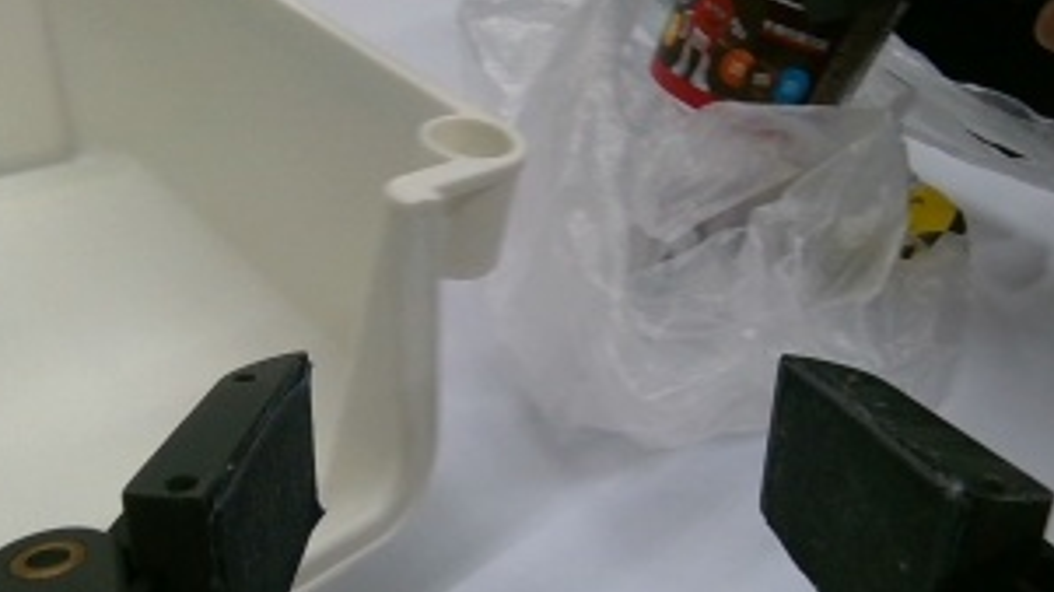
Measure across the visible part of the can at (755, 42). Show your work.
Actual span: about 6.3 cm
Endpoints: (660, 42), (880, 42)
Apparent span = 880 - 660 = 220 px
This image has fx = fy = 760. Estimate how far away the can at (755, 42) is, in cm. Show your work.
Distance from the camera = focal length * actual span / apparent span = 760 * 6.3 / 220 = 21.8 cm
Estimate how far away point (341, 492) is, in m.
0.157
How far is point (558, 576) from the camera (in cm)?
16.7
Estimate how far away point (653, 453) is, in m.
0.199
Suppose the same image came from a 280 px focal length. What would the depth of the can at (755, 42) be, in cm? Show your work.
Distance from the camera = focal length * actual span / apparent span = 280 * 6.3 / 220 = 8.0 cm
